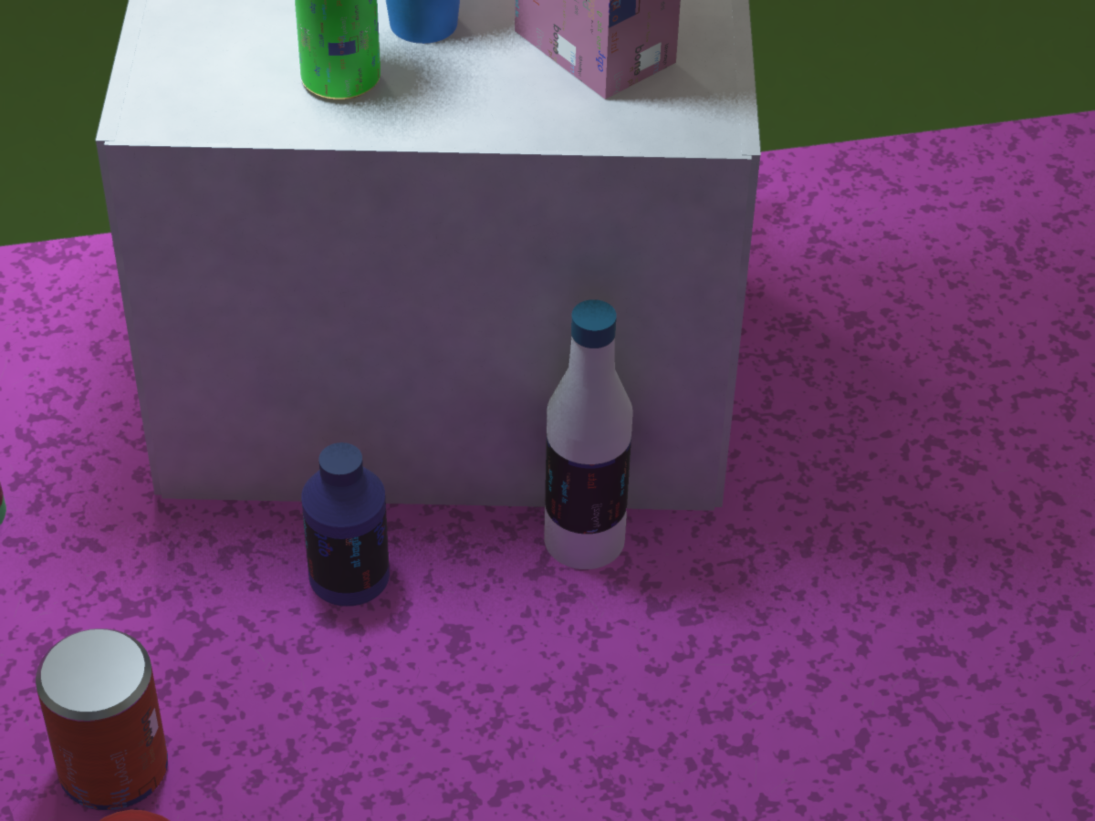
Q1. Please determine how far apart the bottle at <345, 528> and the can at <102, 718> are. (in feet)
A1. Roughly 0.7 ft in a straight line.

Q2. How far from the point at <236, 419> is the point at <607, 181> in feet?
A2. I'd say 1.1 ft.

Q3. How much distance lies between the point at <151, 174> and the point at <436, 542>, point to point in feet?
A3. About 1.2 ft.

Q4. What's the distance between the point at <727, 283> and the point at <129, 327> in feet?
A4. Just about 1.4 ft.

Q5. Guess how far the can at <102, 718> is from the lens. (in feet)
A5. It's 4.7 ft away.

